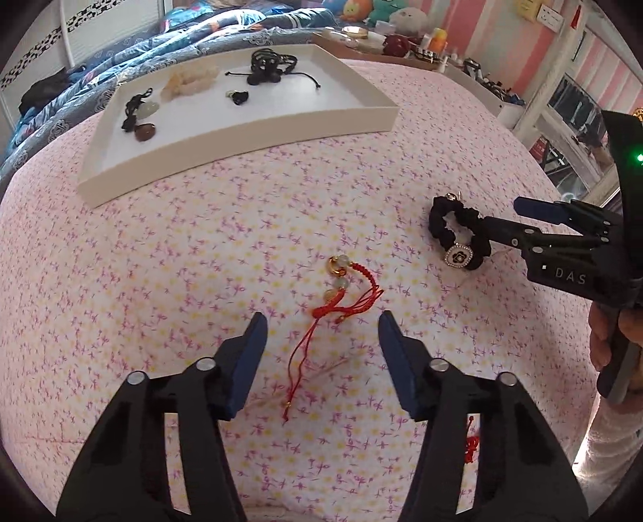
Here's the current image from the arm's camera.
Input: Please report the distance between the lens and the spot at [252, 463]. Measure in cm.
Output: approx. 10.1 centimeters
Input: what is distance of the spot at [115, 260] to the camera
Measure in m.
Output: approx. 0.141 meters
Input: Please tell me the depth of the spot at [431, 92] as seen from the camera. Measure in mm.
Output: approx. 343 millimeters
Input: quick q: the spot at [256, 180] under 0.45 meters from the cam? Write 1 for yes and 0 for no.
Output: 1
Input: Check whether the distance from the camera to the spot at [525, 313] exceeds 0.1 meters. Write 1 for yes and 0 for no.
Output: 1
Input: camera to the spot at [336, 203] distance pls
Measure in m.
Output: approx. 0.190 meters
